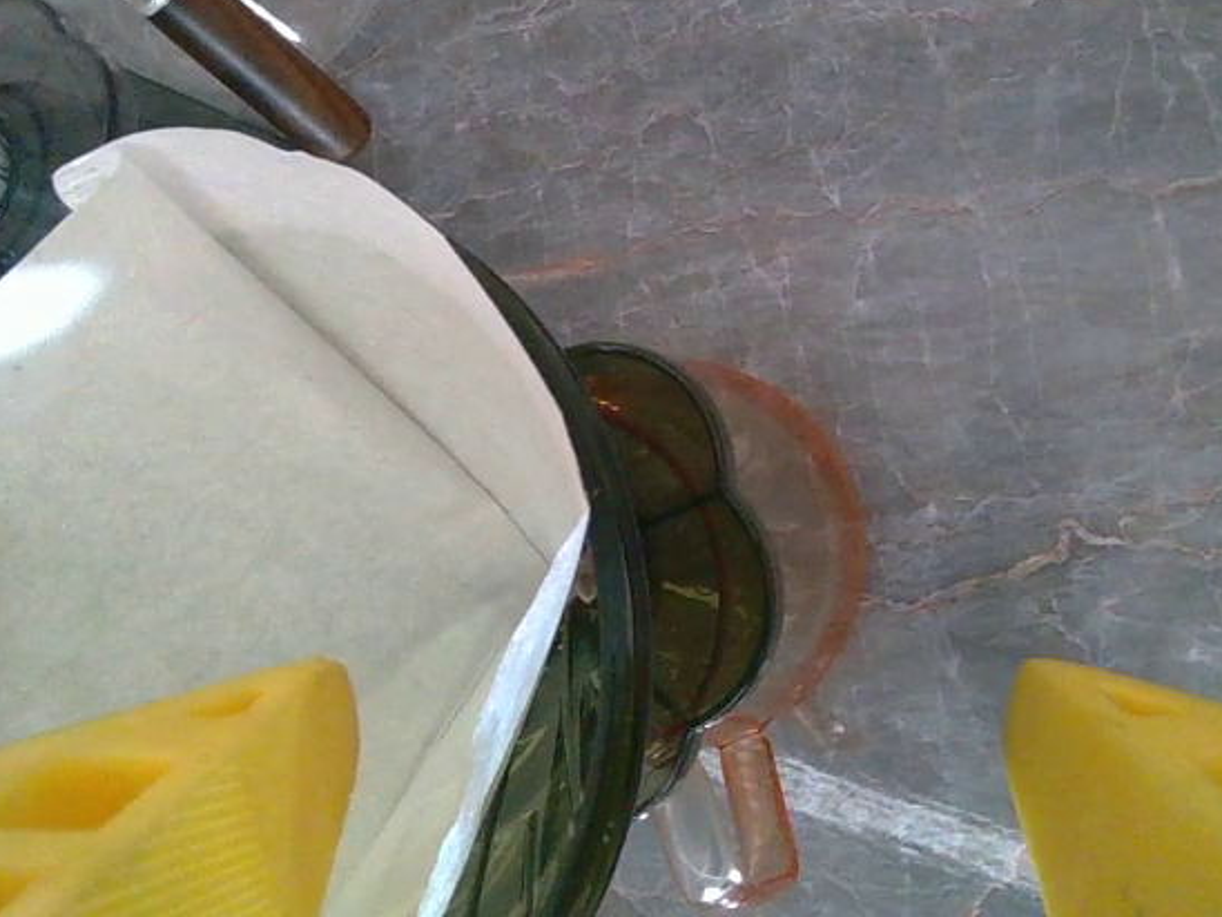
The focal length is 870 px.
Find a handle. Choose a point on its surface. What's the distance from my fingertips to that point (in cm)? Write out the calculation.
Where the fingertips would meet: at (681, 702), depth: about 9.3 cm
Handle: at (730, 848), depth: about 24.3 cm
Ahead = object depth - fingertip depth = 24.3 - 9.3 = 15.0 cm
Right of the fingertips: about 1.4 cm
Down from the fingertips: about 9.8 cm
Straight-line distance = sqrt(ahead^2 + right^2 + down^2) = sqrt(15.0^2 + 1.4^2 + 9.8^2) = 18.0 cm
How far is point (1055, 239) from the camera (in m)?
0.228
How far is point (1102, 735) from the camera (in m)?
0.074
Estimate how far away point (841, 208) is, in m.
0.248
